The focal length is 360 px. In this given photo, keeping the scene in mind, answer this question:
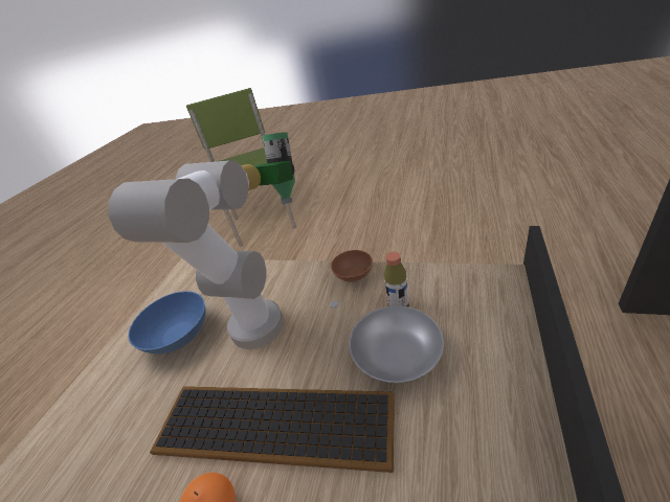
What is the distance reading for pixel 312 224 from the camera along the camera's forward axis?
2.47m

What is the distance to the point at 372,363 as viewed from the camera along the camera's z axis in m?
0.71

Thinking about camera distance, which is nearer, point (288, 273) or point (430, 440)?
point (430, 440)

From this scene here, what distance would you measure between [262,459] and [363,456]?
0.17 m

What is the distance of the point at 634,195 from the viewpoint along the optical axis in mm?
2061

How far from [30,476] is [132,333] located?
0.30m

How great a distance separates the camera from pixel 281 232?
2458 mm

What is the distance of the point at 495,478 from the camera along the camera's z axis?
0.53m

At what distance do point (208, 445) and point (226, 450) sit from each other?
0.124 feet

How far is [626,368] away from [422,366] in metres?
1.10

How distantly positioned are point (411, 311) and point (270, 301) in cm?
33.5

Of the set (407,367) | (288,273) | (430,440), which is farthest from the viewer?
(288,273)

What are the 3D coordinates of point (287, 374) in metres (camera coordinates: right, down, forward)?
(-0.097, 0.254, 0.734)

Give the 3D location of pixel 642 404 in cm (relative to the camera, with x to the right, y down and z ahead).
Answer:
(102.2, 51.0, 119.4)

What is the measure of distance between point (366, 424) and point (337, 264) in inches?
17.02

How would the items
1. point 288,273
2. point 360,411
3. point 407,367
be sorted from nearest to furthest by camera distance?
point 360,411, point 407,367, point 288,273

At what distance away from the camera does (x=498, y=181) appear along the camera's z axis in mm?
2451

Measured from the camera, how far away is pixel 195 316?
91.0 centimetres

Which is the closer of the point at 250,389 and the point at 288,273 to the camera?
the point at 250,389

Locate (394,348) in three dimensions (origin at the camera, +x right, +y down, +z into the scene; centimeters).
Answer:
(12.0, 19.9, 73.1)

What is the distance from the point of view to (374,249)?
83.41 inches

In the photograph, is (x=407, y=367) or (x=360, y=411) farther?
(x=407, y=367)

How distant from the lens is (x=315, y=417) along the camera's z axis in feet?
2.08
